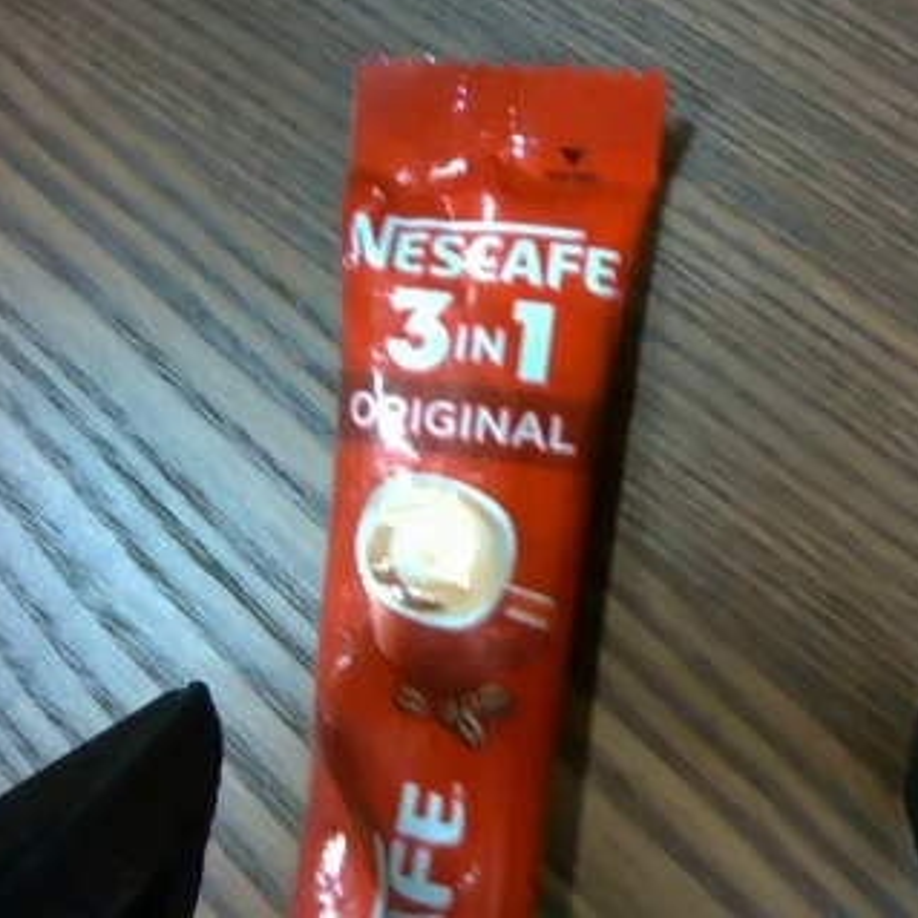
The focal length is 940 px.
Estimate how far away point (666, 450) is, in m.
0.108
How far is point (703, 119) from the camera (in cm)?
10.9
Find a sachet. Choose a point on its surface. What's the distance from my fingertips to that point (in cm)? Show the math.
Where the fingertips would meet: at (562, 739), depth ≈ 9.5 cm
Sachet: at (473, 459), depth ≈ 10.1 cm
Forward = object depth − fingertip depth = 10.1 − 9.5 = 0.6 cm
Right of the fingertips ≈ -1.0 cm
Down from the fingertips ≈ -2.8 cm
Total distance = √(forward² + right² + down²) = √(0.6² + (-1.0)² + (-2.8)²) = 3.0 cm
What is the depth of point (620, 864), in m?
0.108
